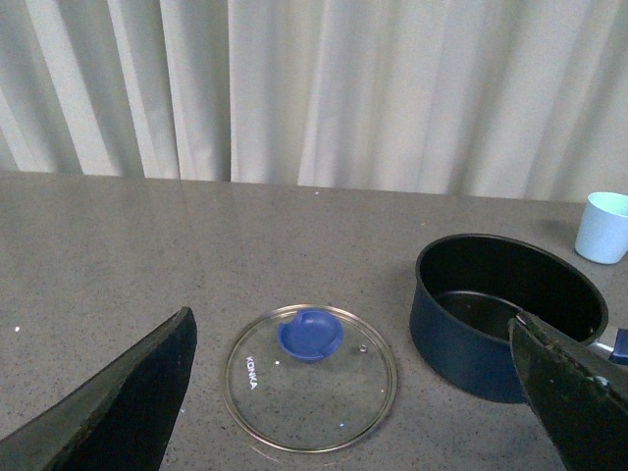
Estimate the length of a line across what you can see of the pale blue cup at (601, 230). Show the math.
Physical size: about 10.2 cm
Edges: (601, 192), (601, 263)
Size in the image = 263 - 192 = 71 px
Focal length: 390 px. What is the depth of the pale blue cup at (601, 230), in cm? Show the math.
Depth = focal length * physical size / size in the image = 390 * 10.2 / 71 = 56.0 cm
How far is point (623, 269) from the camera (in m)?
0.538
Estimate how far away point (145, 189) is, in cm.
73.4
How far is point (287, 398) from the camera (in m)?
0.350
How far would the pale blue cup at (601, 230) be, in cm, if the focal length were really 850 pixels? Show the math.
Depth = focal length * physical size / size in the image = 850 * 10.2 / 71 = 122.1 cm
